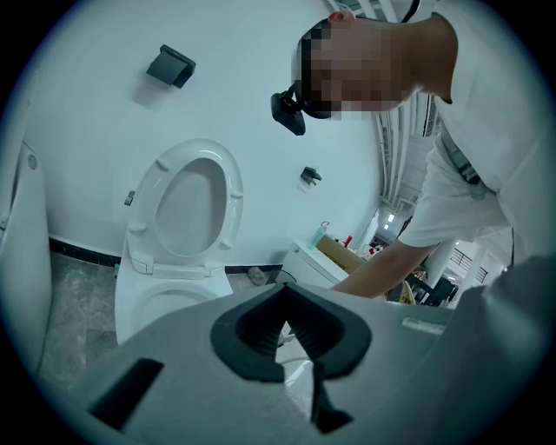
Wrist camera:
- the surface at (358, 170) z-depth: 169.5 centimeters
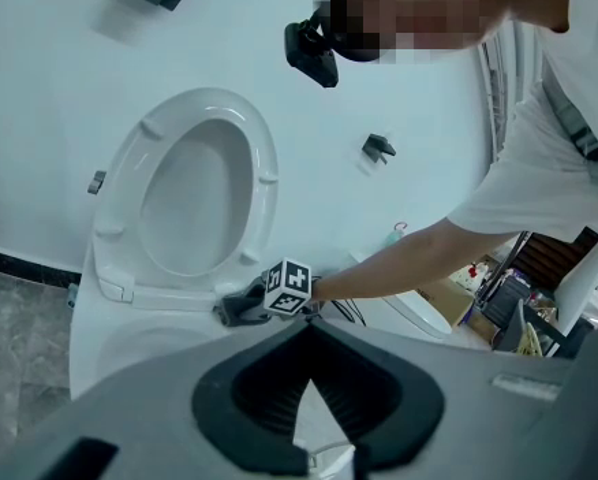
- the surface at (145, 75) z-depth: 39.0 centimeters
